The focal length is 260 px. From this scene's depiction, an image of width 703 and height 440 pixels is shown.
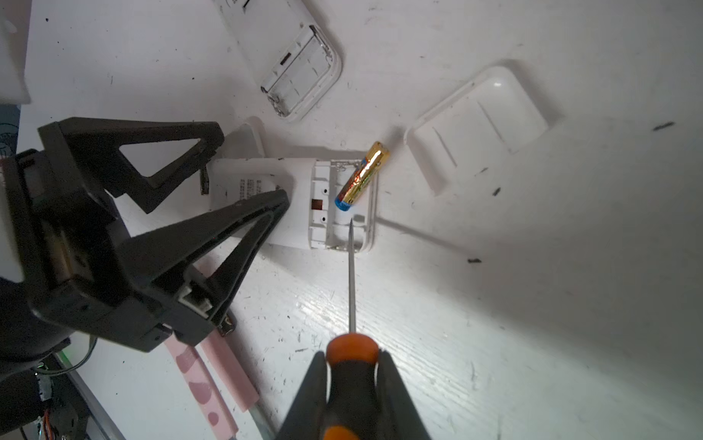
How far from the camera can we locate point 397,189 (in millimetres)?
147

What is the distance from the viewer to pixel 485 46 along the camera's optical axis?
126 mm

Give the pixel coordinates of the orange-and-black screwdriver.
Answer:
(351, 277)

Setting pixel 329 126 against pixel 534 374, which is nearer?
pixel 534 374

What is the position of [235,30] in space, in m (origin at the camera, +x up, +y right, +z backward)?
(0.125, -0.081, -0.180)

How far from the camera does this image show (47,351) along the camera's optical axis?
12.7 centimetres

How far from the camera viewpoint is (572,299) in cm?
11.4

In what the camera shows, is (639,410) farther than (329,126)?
No

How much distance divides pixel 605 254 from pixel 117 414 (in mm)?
451

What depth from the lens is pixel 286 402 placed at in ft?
0.605

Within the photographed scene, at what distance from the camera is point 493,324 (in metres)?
0.128

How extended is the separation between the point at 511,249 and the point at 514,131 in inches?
2.08

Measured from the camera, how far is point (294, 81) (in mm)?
171

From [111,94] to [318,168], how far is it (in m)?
0.301

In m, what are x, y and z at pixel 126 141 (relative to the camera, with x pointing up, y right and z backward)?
(0.045, -0.137, -0.157)

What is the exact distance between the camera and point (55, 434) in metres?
0.330

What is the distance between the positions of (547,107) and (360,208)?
3.96 inches
